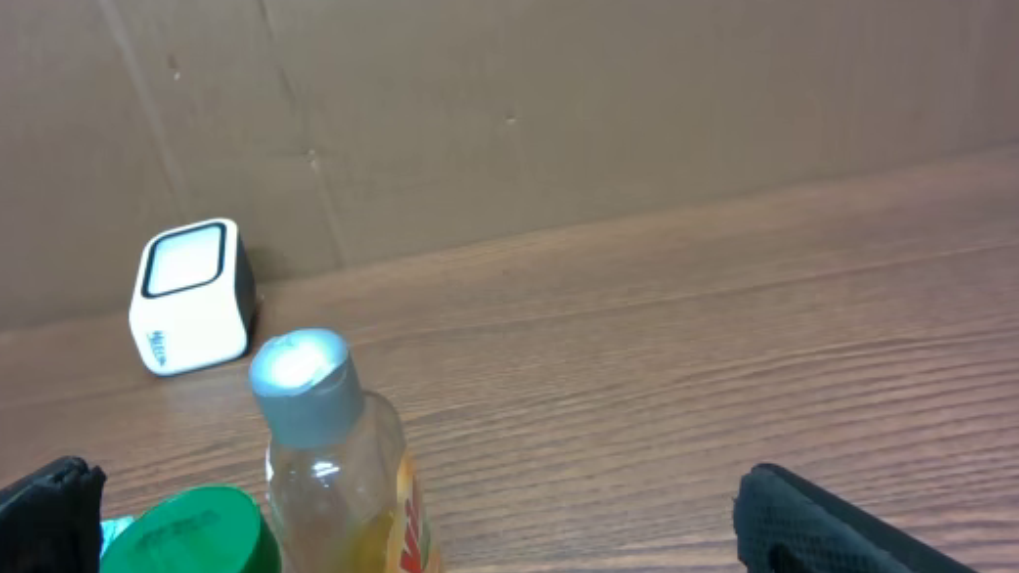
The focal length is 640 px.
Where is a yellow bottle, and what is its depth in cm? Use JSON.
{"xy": [339, 482], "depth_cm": 19.2}
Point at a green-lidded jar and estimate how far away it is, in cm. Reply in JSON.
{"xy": [188, 548], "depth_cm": 24.0}
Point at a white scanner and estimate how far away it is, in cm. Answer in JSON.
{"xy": [188, 296], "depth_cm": 52.0}
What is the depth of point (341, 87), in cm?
58.3
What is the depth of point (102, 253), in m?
0.678
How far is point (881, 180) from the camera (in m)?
0.563
